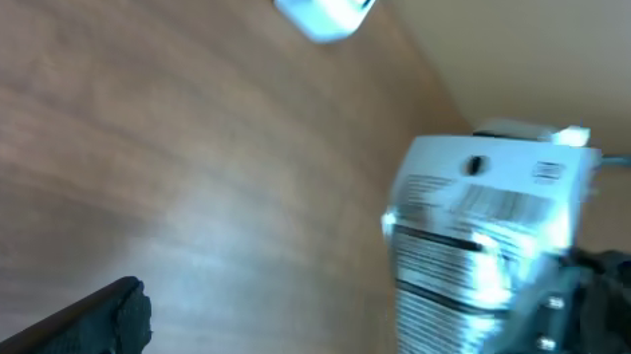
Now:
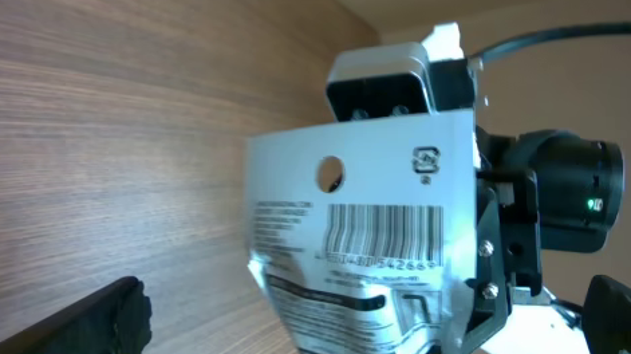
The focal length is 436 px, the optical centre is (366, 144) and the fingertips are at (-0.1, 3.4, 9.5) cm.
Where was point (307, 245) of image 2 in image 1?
[443, 203]
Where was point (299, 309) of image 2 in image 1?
[416, 248]
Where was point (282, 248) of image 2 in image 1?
[421, 204]
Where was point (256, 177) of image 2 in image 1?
[414, 159]
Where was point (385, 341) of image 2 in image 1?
[475, 277]
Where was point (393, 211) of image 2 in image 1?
[513, 195]
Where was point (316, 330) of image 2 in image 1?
[422, 266]
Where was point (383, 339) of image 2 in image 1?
[474, 276]
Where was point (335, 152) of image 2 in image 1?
[484, 153]
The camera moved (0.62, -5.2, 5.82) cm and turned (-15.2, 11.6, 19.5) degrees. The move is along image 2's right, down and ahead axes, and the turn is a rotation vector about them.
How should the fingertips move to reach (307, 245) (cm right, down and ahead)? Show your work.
Match in image 1: (443, 203)
Lens distortion: small
Without the rotation = (443, 203) rotated by (15.2, -11.6, -19.5) degrees = (351, 75)
Shift in y = 75 − 245 = -170 px
Pixels from centre = 75 − 144 = -69 px
Depth = (focal length × move down − pixels from centre × move ahead) ÷ shift = (436 × (-5.2) − (-69) × 5.82) ÷ (-170) = (-2267.2 − (-401.58)) ÷ (-170) = -1865.62 ÷ (-170) = 11.0 cm
Right of the camera = (x − centre x) × depth ÷ focal length = (307 − 366) × 11.0 ÷ 436 = -1.5 cm
Down from the camera = (y − centre y) × depth ÷ focal length = (245 − 144) × 11.0 ÷ 436 = 2.5 cm
From the fingertips = (right, down, depth) − fingertips = (-1.5, 2.5, 11.0) − (-0.1, 3.4, 9.5) = (-1.4, -0.9, 1.5) cm
Would the fingertips close on that exact spot? no
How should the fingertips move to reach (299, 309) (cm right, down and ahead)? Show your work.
Match in image 1: (416, 248)
Lens distortion: small
Without the rotation = (416, 248) rotated by (15.2, -11.6, -19.5) degrees = (340, 125)
Shift in y = 125 − 309 = -184 px
Pixels from centre = 125 − 144 = -19 px
Depth = (focal length × move down − pixels from centre × move ahead) ÷ shift = (436 × (-5.2) − (-19) × 5.82) ÷ (-184) = (-2267.2 − (-110.58)) ÷ (-184) = -2156.62 ÷ (-184) = 11.7 cm
Right of the camera = (x − centre x) × depth ÷ focal length = (299 − 366) × 11.7 ÷ 436 = -1.8 cm
Down from the camera = (y − centre y) × depth ÷ focal length = (309 − 144) × 11.7 ÷ 436 = 4.4 cm
From the fingertips = (right, down, depth) − fingertips = (-1.8, 4.4, 11.7) − (-0.1, 3.4, 9.5) = (-1.7, 1.0, 2.2) cm
Would the fingertips close on that exact spot? no
